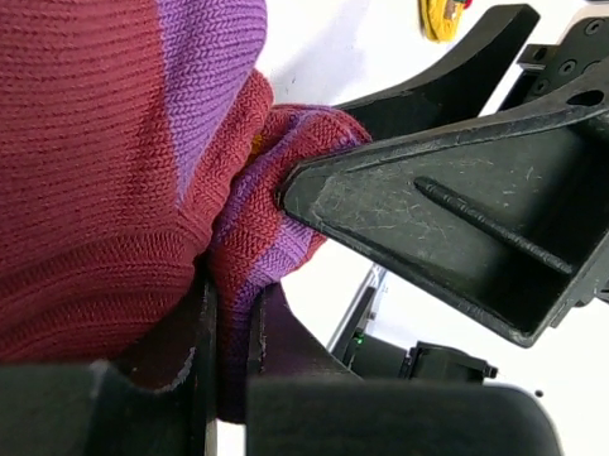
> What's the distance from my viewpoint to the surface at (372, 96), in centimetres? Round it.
About 18 cm
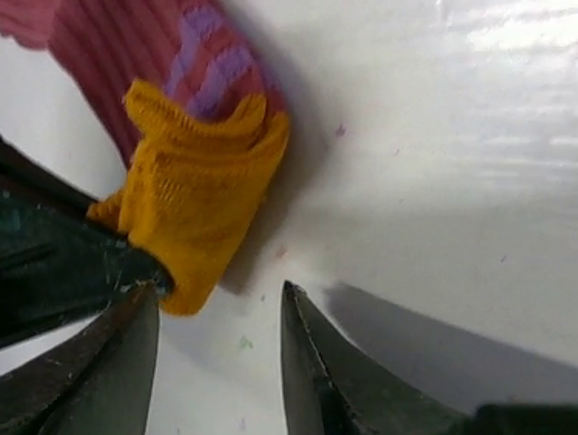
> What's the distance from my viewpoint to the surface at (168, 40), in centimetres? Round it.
About 18 cm
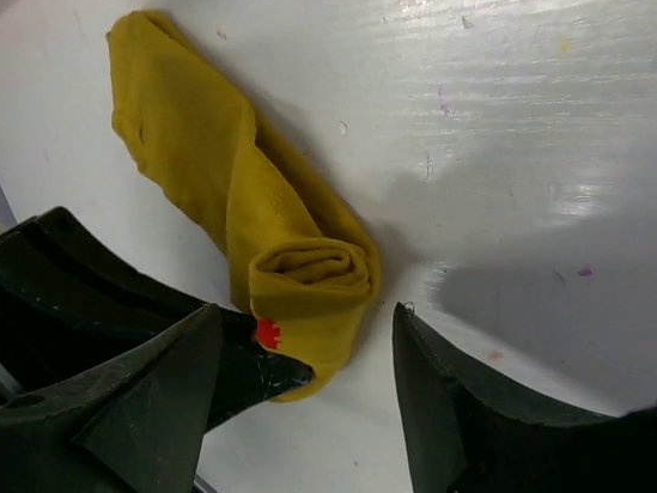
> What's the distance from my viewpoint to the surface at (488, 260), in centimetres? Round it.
About 13 cm
